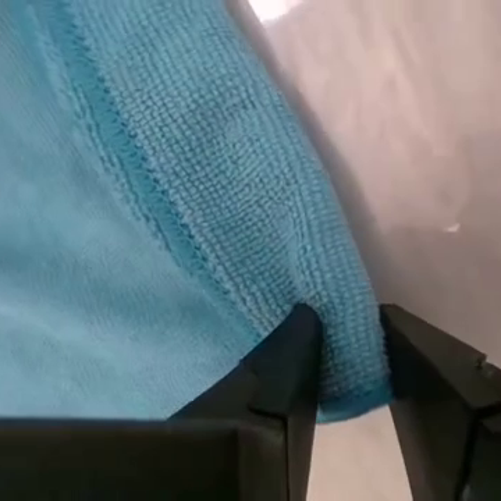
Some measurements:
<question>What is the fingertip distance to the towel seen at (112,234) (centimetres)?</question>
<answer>about 8.2 cm</answer>
